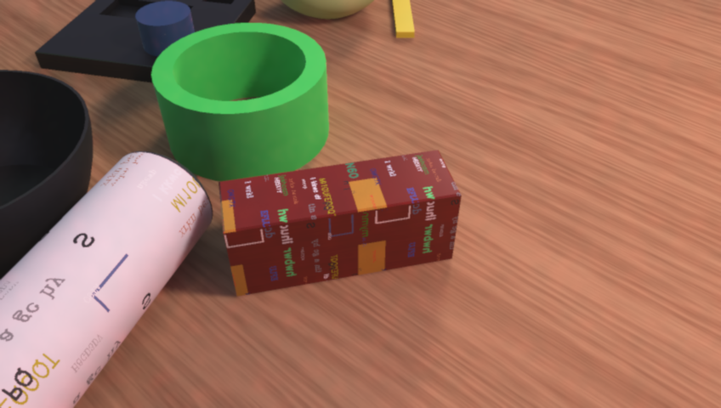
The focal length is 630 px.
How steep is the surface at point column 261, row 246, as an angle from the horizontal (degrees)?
90°
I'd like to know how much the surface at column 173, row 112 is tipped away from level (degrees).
90°
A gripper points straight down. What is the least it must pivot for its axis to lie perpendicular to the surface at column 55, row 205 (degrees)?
75°
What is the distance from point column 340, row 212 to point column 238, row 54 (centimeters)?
17.2 cm
